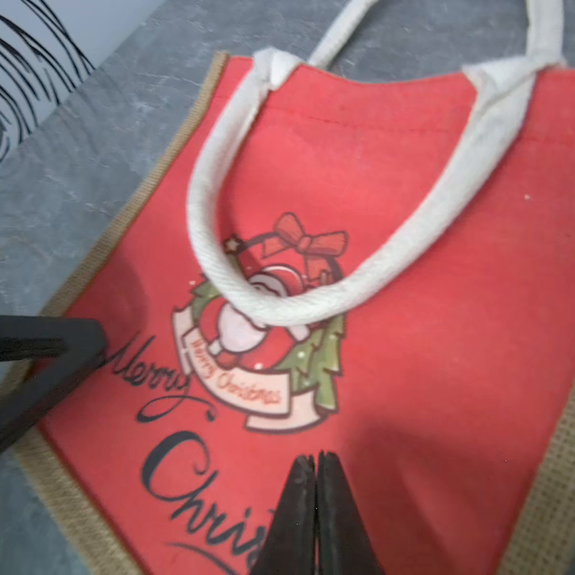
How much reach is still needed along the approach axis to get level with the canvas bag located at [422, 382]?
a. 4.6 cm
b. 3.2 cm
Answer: b
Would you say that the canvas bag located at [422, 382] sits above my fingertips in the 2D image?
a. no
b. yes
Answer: b
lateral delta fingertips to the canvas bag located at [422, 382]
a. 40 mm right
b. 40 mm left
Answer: a
